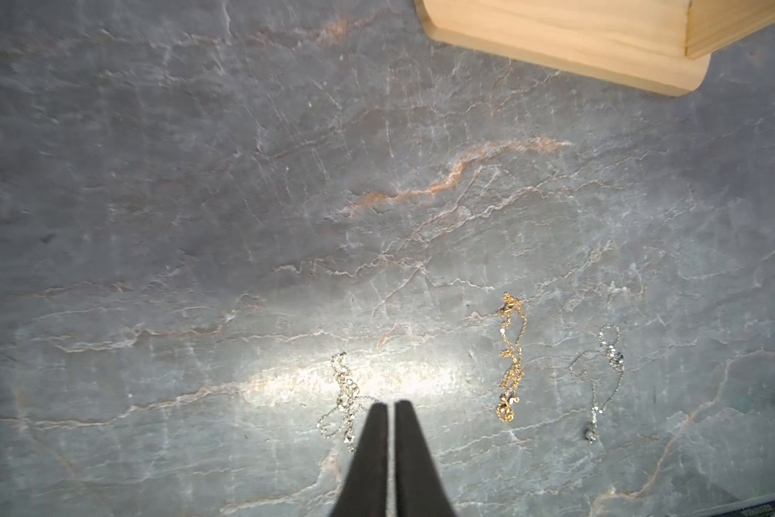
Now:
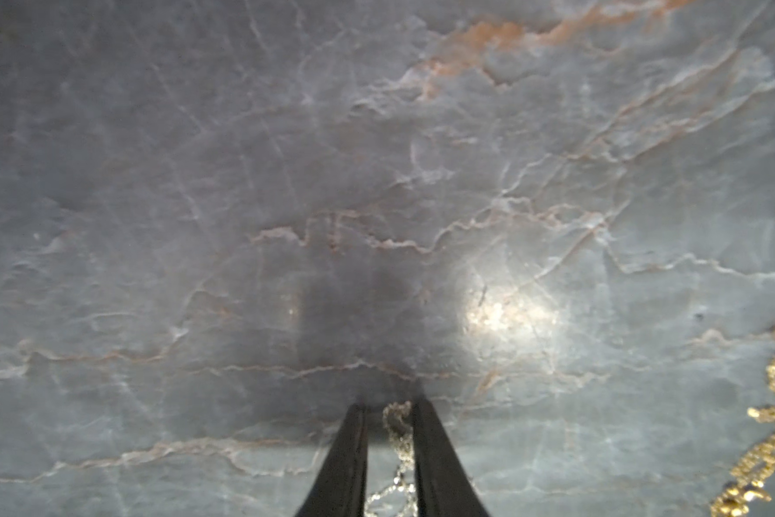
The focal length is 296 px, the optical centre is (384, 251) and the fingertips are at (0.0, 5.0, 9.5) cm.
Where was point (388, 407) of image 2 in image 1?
[334, 357]
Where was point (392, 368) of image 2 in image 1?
[336, 334]
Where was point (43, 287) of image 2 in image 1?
[162, 293]
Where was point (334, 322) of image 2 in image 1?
[310, 310]
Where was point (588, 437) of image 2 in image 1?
[431, 370]
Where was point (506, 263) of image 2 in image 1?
[386, 281]
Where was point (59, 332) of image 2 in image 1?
[162, 318]
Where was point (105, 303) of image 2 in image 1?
[194, 301]
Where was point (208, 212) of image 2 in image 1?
[256, 257]
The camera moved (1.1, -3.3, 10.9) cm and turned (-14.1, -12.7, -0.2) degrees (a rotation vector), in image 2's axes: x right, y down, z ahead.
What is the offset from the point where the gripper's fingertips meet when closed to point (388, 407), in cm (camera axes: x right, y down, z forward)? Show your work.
In image 1: (334, 357)
Lens distortion: small
With the camera's turn undone = (334, 357) rotated by (14.1, 12.7, 0.2) degrees = (401, 279)
Parallax in y = 279 - 407 = -128 px
Pixels from centre = 279 - 251 = 28 px
Depth = (focal length · move down - pixels from centre · move ahead) / parallax = (296 · (-3.3) - 28 · 10.9) / (-128) = (-976.8 - 305.2) / (-128) = -1282 / (-128) = 10.0 cm
Right of the camera ≈ 0.1 cm
Down from the camera ≈ 4.9 cm
From the fingertips = (right, down, depth) - fingertips = (0.1, 4.9, 10.0) - (0.0, 5.0, 9.5) = (0.1, -0.1, 0.5) cm
Between the fingers? yes
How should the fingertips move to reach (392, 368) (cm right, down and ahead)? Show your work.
In image 1: (336, 334)
Lens distortion: small
With the camera's turn undone = (336, 334) rotated by (14.1, 12.7, 0.2) degrees = (403, 258)
Parallax in y = 258 - 368 = -110 px
Pixels from centre = 258 - 251 = 7 px
Depth = (focal length · move down - pixels from centre · move ahead) / parallax = (296 · (-3.3) - 7 · 10.9) / (-110) = (-976.8 - 76.3) / (-110) = -1053.1 / (-110) = 9.6 cm
Right of the camera ≈ 0.2 cm
Down from the camera ≈ 3.5 cm
From the fingertips = (right, down, depth) - fingertips = (0.2, 3.5, 9.6) - (0.0, 5.0, 9.5) = (0.2, -1.5, 0.1) cm
Between the fingers? maybe
